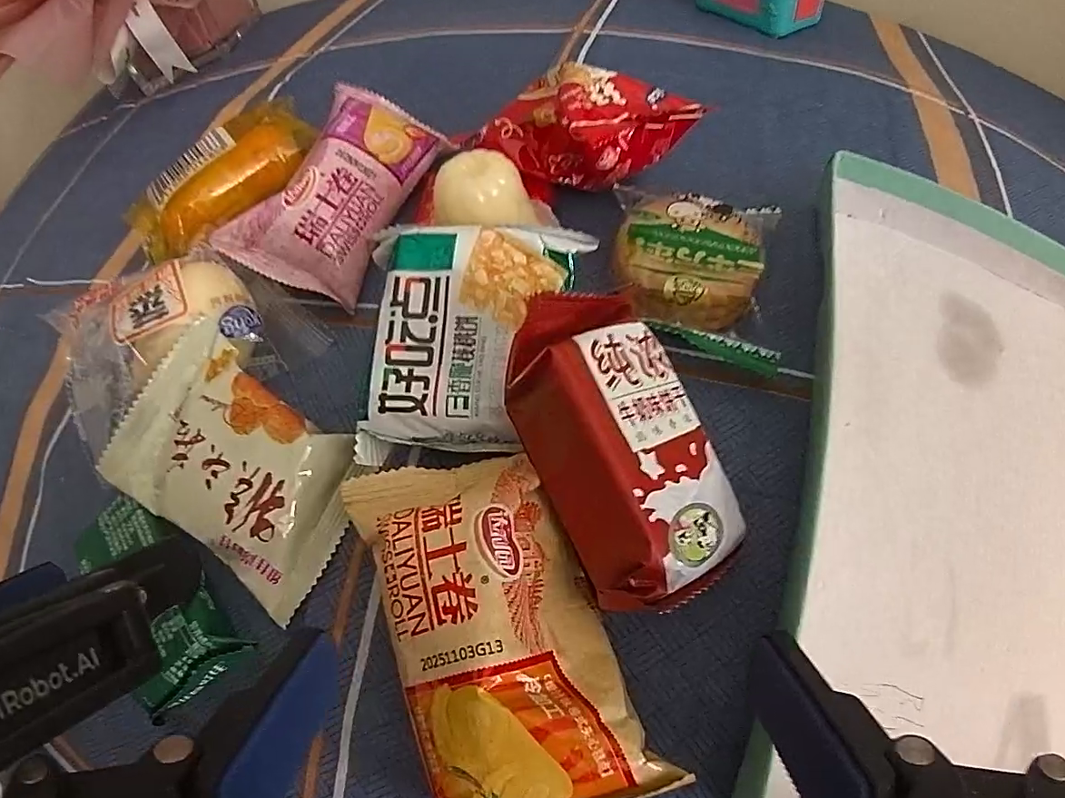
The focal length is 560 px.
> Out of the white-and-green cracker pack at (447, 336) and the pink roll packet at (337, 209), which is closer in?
The white-and-green cracker pack
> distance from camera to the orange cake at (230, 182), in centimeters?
Roughly 19.6 centimeters
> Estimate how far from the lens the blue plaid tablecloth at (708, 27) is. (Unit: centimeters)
Roughly 25.6 centimeters
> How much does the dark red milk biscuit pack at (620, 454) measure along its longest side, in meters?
Roughly 0.078 meters
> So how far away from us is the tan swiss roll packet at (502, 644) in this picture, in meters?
Roughly 0.117 meters
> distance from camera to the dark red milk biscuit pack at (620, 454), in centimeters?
Roughly 12.0 centimeters
